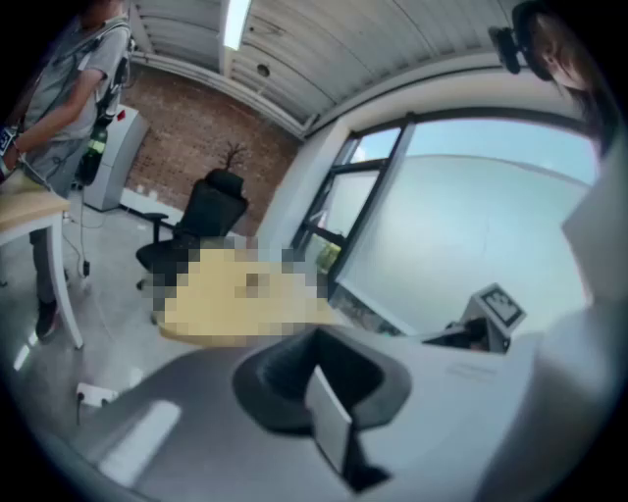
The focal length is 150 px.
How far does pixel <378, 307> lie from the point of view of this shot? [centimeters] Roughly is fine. 94
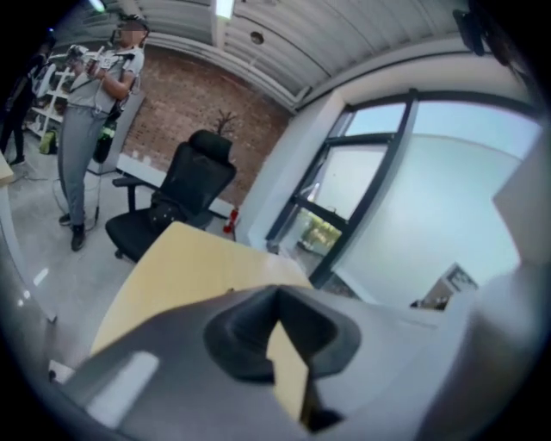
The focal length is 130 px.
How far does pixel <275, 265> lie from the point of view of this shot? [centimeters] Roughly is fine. 56
